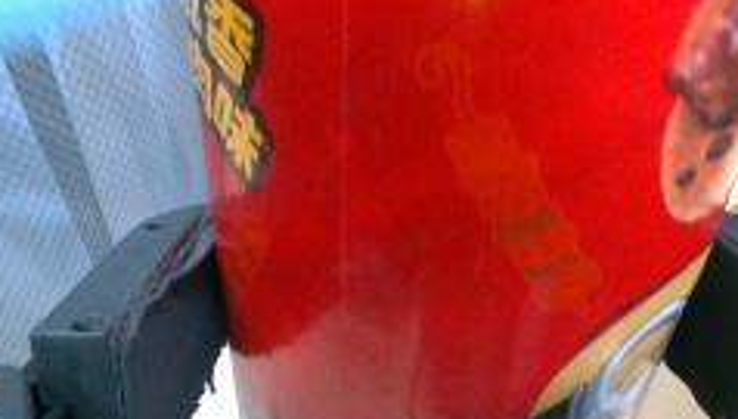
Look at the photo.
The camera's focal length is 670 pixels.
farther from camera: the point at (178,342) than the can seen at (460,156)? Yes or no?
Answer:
Yes
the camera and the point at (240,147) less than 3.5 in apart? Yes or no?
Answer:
Yes
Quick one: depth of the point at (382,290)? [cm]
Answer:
6.5 cm
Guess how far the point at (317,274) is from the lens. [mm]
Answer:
67 mm
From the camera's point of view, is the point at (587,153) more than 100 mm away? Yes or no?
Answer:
No
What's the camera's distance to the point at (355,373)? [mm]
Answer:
72 mm
